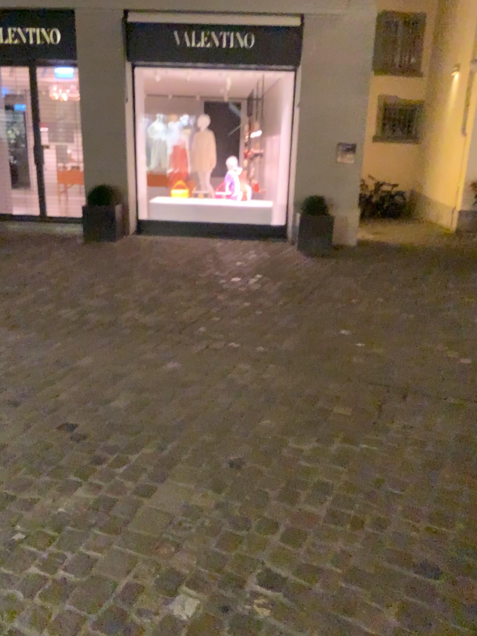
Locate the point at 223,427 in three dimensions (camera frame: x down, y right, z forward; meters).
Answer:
(0.59, -0.07, 2.72)

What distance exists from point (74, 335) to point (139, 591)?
2.59 m

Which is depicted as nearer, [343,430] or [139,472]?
[139,472]

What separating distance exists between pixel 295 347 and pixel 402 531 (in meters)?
2.02

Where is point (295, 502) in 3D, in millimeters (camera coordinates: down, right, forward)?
(767, 234, 2137)

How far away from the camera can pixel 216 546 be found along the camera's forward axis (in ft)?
6.20

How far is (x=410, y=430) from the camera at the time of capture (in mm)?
2760

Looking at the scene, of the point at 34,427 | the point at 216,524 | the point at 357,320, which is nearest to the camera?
the point at 216,524

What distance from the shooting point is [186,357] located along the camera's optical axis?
365 centimetres

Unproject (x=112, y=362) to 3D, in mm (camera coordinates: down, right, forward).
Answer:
(341, -828, 3504)

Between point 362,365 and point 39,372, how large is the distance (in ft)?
6.90

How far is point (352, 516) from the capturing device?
206 cm

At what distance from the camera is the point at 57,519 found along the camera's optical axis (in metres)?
2.01

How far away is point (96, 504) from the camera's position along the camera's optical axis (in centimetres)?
210

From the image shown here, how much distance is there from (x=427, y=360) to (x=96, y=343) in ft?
7.73

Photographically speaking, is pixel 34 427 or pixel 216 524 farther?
pixel 34 427

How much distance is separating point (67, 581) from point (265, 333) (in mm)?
2693

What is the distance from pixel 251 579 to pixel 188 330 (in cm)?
260

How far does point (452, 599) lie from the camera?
170 cm

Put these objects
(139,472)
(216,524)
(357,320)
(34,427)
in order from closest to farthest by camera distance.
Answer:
(216,524) → (139,472) → (34,427) → (357,320)

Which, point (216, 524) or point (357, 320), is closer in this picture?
point (216, 524)

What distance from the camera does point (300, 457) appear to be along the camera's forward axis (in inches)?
96.9

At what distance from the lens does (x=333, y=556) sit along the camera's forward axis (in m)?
1.85
